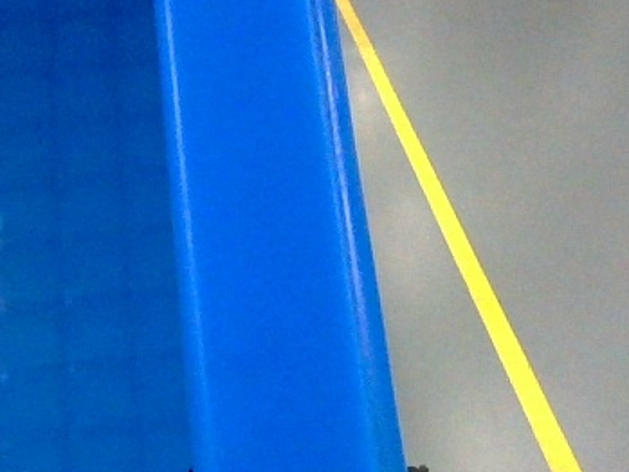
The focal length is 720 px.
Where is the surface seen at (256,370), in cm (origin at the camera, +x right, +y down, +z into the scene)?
(-0.5, 1.2, 6.6)

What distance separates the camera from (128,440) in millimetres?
209

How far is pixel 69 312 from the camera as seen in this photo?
22.1 cm

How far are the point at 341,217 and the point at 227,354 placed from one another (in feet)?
0.056

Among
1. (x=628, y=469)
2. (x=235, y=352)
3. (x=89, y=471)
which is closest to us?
(x=235, y=352)

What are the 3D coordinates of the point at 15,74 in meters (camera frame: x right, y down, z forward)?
(-0.103, -0.056, 0.247)

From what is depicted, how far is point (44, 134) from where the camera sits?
241 mm

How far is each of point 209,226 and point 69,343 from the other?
165mm

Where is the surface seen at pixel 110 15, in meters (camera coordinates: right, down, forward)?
(-0.071, -0.077, 0.254)

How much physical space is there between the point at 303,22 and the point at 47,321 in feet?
0.562

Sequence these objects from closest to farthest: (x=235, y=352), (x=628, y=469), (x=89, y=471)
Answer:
(x=235, y=352) → (x=89, y=471) → (x=628, y=469)

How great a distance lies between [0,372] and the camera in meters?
0.214

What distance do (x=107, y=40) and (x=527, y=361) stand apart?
144.5 cm

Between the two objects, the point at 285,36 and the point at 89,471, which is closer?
the point at 285,36

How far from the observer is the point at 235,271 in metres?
0.069

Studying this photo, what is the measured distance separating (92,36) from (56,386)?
12.2cm

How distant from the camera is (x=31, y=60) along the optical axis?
9.77 inches

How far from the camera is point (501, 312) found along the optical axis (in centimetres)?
166.6

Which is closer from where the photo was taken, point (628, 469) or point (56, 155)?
point (56, 155)

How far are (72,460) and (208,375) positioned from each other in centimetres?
16.3

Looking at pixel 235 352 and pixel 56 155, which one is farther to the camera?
pixel 56 155

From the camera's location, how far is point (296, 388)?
0.066 meters

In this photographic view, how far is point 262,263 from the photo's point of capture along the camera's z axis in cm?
6.9
